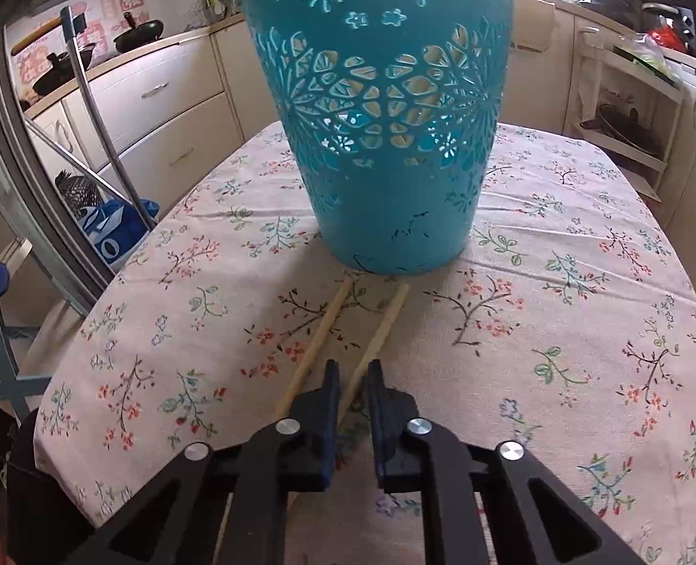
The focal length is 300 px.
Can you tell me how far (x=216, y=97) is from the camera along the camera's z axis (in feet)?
3.72

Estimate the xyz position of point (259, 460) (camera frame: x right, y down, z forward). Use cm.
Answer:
(-2.2, 4.4, 6.2)

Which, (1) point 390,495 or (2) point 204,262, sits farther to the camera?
(2) point 204,262

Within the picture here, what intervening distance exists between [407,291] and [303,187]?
14.6 cm

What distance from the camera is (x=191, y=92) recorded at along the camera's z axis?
99.3 centimetres

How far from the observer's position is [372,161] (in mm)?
114

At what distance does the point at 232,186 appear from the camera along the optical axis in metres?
0.28

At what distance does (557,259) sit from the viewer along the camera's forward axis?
16.2cm

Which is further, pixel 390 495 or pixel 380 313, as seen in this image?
pixel 380 313

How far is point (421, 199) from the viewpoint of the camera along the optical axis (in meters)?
0.13

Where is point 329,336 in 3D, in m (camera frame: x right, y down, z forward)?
(-0.009, 0.027, 0.148)

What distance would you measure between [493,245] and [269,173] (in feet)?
0.74

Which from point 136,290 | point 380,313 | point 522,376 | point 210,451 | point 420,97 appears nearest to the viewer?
point 210,451

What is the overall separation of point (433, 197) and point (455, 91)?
51mm

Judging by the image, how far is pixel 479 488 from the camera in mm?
61

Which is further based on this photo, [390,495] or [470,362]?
[470,362]

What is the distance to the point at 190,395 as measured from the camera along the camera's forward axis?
0.426 ft

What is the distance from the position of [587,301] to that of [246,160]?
36.0cm

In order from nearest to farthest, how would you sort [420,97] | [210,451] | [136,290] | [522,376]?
[210,451], [420,97], [522,376], [136,290]

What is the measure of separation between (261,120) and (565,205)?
1447mm

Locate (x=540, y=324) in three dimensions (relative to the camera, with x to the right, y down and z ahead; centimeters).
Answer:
(10.2, 2.1, 13.3)

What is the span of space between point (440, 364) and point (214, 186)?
0.28 meters

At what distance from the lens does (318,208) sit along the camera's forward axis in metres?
0.16
